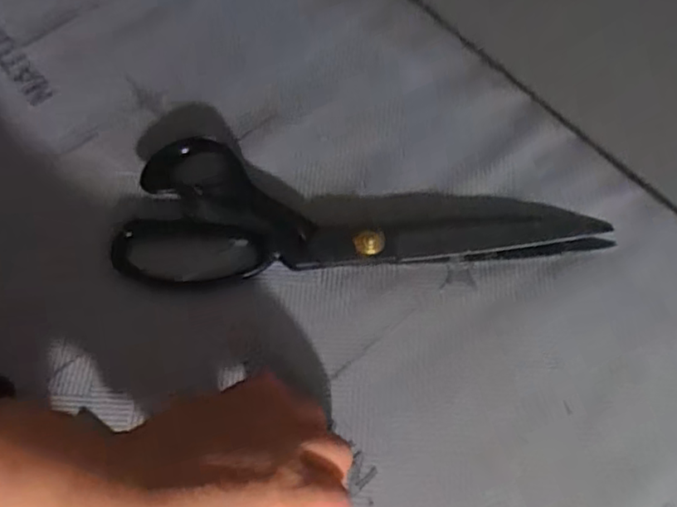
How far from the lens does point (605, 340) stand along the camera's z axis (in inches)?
14.17

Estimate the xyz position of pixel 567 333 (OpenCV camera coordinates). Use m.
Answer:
(0.132, 0.046, 0.362)

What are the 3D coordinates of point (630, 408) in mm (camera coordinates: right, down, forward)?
(159, 85, 342)

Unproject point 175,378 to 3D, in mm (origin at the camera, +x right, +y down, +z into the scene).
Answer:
(-92, 71, 356)

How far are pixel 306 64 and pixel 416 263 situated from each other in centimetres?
16.3

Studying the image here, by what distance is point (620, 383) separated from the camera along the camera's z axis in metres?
0.348

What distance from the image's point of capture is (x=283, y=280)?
0.372 m

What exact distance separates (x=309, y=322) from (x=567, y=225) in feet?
0.565

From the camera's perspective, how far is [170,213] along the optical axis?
390 mm

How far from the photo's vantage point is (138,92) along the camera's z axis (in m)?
0.439

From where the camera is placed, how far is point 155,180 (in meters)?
0.395

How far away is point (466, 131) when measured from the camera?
1.400ft

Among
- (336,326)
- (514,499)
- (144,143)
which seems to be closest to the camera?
(514,499)

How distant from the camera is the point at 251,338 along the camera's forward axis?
36.1 centimetres

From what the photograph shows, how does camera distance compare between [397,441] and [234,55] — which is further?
[234,55]

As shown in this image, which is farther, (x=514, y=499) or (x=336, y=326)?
(x=336, y=326)

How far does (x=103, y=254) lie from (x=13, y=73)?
0.171 m

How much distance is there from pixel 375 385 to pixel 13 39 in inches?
14.19

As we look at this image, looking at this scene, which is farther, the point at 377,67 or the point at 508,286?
the point at 377,67

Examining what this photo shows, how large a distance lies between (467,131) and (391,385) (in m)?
0.184

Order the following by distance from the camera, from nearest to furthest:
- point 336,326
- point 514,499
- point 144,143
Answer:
1. point 514,499
2. point 336,326
3. point 144,143

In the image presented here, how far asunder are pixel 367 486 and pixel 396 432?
0.106 ft

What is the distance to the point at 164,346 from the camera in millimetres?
363
